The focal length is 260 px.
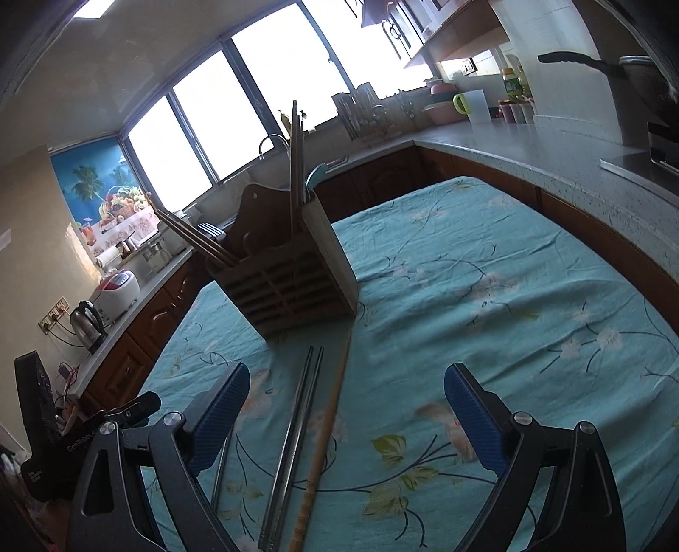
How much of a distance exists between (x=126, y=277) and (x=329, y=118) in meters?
1.655

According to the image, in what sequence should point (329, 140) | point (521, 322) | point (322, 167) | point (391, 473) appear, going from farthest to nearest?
point (329, 140) > point (322, 167) > point (521, 322) > point (391, 473)

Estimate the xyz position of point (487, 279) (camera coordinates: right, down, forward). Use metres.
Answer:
(0.149, -0.012, 0.246)

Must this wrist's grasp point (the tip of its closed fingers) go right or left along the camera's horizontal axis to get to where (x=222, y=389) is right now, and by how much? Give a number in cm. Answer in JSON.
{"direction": "left", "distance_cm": 4.7}

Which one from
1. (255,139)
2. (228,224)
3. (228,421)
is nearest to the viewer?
(228,421)

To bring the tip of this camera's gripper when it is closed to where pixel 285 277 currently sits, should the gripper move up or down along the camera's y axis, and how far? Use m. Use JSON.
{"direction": "up", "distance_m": 0.051}

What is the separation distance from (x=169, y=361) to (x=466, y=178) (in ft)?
2.406

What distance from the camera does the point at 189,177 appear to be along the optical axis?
1.825 metres

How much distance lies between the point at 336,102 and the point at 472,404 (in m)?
1.712

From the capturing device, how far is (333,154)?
157.6 centimetres

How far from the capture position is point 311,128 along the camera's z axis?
158.3cm

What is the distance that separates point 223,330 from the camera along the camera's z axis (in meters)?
0.426

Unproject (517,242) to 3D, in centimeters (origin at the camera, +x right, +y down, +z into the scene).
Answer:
(21.3, -6.1, 26.9)

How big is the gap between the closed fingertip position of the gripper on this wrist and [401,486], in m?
0.099

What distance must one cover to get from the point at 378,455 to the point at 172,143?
100.40 inches

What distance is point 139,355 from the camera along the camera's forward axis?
88.8cm

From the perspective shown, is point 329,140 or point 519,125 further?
point 329,140

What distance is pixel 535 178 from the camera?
0.299m

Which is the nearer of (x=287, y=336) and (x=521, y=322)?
(x=521, y=322)

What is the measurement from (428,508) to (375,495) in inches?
1.50

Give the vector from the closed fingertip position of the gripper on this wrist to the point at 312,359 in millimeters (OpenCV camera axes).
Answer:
(-36, 37, 146)

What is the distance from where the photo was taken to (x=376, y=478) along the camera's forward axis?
146 millimetres

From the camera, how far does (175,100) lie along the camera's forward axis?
1408 millimetres

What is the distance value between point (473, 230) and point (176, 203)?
248.2cm

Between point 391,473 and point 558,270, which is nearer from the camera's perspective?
point 391,473

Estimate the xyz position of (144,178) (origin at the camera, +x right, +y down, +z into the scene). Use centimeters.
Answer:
(-189.7, -106.8, 174.7)

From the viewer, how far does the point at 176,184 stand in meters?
1.850
